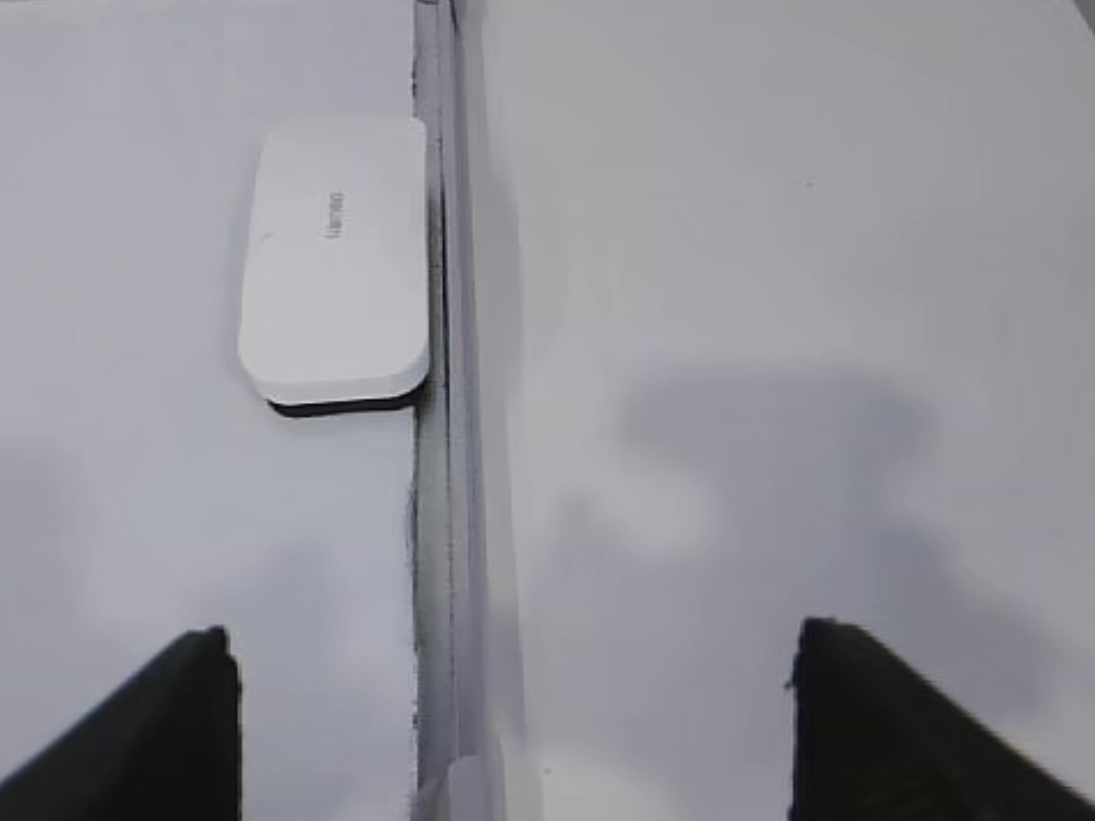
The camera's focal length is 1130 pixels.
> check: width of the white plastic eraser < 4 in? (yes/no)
Yes.
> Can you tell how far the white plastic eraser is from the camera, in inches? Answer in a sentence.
From the viewpoint of this photo, the white plastic eraser is 14.3 in away.
